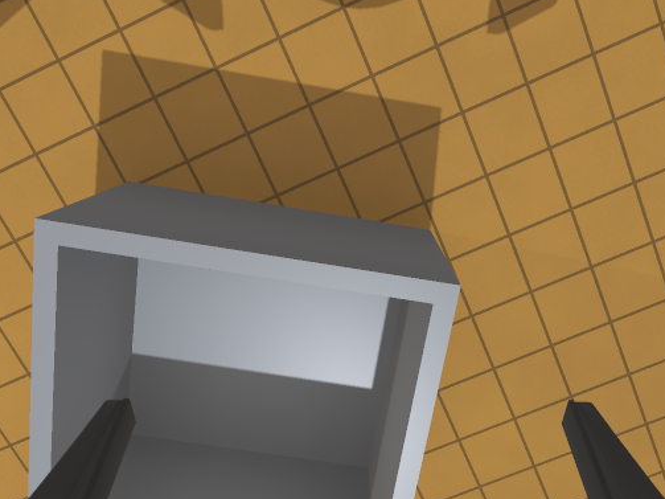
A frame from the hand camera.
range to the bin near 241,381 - 239 millimetres
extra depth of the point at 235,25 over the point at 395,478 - 36 millimetres
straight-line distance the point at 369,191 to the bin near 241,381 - 88 millimetres
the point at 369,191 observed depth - 223 millimetres
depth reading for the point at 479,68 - 211 millimetres
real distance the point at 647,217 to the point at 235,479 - 178 millimetres
